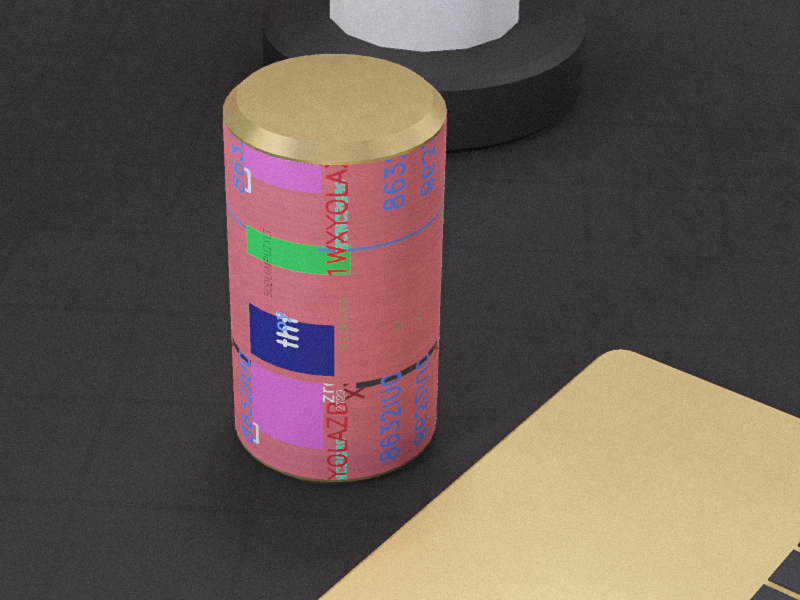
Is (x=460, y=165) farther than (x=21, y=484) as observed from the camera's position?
Yes

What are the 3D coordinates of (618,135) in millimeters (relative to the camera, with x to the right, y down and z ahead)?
(93, -70, 782)

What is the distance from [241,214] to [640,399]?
0.152m

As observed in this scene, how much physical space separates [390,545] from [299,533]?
3.6 cm

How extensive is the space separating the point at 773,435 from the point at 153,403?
0.670 ft

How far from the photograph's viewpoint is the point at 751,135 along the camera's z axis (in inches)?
30.86

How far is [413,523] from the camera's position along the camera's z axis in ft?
1.789

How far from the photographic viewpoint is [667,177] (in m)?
0.751

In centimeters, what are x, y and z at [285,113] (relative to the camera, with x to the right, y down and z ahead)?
(-3.3, -5.4, 52.8)

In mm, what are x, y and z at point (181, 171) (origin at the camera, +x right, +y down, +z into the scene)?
(-89, -53, 749)

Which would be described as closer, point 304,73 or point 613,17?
point 304,73

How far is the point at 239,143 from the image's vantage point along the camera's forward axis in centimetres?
52.4

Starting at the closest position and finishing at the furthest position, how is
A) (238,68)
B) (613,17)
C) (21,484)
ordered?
(21,484), (238,68), (613,17)

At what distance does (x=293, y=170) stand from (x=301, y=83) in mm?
40

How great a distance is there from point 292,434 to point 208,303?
0.372 ft

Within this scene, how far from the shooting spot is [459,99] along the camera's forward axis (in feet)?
2.454

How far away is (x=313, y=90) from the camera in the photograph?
0.540m

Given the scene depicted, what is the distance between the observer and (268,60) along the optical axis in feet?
2.589

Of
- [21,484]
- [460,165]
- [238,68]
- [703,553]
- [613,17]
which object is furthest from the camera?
[613,17]

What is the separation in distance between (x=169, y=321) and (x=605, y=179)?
7.85 inches

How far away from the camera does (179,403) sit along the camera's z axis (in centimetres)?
61.4

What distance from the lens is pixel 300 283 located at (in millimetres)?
535
